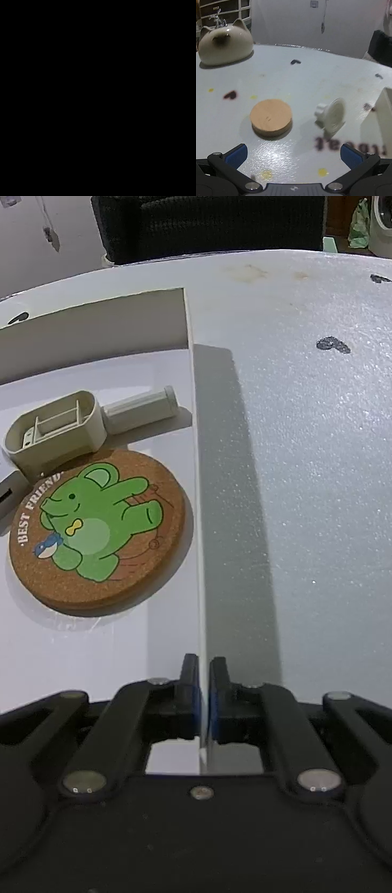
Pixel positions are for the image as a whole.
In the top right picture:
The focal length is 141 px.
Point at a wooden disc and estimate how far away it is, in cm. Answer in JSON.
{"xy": [271, 119], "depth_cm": 21.2}
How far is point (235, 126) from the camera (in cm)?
21.9
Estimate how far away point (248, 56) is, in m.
0.385
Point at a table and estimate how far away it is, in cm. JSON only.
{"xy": [200, 125], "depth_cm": 21.1}
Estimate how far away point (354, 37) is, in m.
0.858
